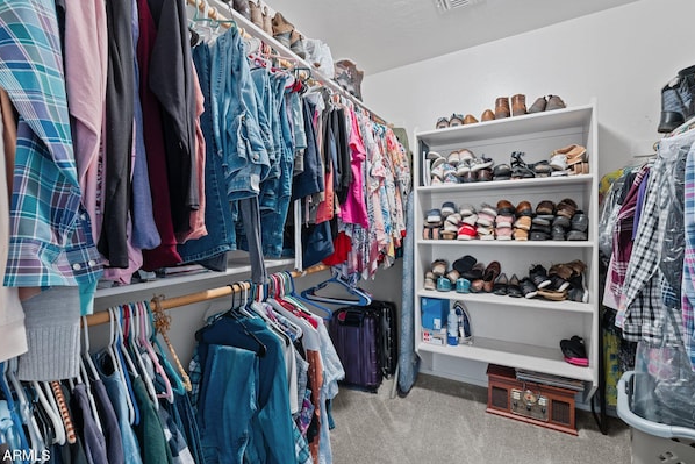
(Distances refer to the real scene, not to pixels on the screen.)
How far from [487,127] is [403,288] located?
1.25m

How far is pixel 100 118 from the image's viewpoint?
559 mm

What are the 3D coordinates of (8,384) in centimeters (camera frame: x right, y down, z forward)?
(-70, 31, 63)

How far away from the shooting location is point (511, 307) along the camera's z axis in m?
2.34

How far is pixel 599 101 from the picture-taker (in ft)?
6.98

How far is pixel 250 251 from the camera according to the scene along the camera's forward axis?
38.7 inches

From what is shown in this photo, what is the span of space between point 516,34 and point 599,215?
4.63 feet

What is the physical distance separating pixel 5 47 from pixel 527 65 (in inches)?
108

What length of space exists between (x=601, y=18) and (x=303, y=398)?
286 cm

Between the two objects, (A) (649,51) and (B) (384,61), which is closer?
(A) (649,51)

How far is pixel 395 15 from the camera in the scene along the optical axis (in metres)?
2.04

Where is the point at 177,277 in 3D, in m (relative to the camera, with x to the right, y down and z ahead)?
(-0.54, 0.14, 0.98)

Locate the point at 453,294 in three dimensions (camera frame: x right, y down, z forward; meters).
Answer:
(0.72, 0.42, 2.16)

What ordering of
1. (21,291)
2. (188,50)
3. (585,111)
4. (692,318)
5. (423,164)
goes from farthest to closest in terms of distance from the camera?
(423,164), (585,111), (692,318), (188,50), (21,291)

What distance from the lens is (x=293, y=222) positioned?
1324 millimetres

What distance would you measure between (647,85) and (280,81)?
229 cm

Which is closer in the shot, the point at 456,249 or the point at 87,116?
the point at 87,116

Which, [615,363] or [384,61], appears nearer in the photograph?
[615,363]

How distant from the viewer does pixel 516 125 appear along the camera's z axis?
6.88 feet

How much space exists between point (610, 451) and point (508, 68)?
246 centimetres

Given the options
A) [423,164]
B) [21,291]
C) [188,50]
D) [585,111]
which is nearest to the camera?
[21,291]

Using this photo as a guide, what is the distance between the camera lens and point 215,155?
34.7 inches

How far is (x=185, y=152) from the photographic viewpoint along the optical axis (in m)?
0.70
